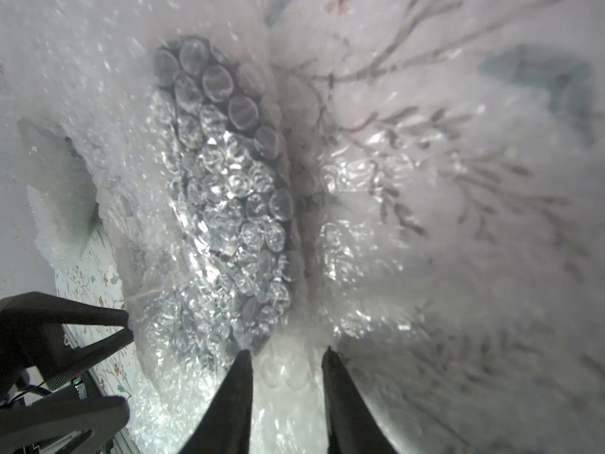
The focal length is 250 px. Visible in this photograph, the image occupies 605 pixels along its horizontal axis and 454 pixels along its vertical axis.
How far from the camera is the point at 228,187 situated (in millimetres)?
92

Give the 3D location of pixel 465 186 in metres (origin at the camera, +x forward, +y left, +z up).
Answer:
(0.071, -0.044, 0.010)

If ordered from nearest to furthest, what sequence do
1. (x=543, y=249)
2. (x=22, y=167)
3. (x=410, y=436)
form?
(x=543, y=249) → (x=410, y=436) → (x=22, y=167)

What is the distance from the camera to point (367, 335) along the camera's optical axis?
0.094 metres

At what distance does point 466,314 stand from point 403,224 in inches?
1.14

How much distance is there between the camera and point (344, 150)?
0.297 feet

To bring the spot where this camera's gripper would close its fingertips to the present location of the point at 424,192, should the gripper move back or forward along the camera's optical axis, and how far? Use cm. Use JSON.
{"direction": "back", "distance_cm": 1.8}

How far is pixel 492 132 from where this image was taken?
0.219 ft

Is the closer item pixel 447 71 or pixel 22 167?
pixel 447 71

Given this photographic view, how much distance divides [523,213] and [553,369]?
3.6 centimetres

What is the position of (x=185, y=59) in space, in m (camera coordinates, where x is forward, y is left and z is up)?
(0.083, 0.040, 0.053)

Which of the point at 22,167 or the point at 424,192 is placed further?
the point at 22,167

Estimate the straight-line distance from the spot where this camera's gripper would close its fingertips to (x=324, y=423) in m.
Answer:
0.033

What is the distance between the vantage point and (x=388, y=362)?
0.297 ft

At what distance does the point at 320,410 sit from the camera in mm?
107

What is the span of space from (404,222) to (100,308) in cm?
20.2

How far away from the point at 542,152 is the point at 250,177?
0.079 metres

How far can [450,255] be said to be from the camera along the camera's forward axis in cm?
7.6

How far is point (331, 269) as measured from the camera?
0.328ft

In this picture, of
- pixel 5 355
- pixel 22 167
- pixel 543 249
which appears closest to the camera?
pixel 543 249

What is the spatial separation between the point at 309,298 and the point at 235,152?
62 millimetres

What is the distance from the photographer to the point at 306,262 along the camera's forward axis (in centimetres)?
10.7

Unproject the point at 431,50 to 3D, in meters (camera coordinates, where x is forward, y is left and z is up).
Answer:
(0.072, -0.036, 0.046)

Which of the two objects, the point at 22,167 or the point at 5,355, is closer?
the point at 5,355

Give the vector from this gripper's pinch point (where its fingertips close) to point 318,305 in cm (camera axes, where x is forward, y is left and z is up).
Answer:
(0.9, -1.2, 1.9)

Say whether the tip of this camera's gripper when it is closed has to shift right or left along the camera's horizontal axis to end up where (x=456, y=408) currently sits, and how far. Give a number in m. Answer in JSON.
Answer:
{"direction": "right", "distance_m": 0.051}
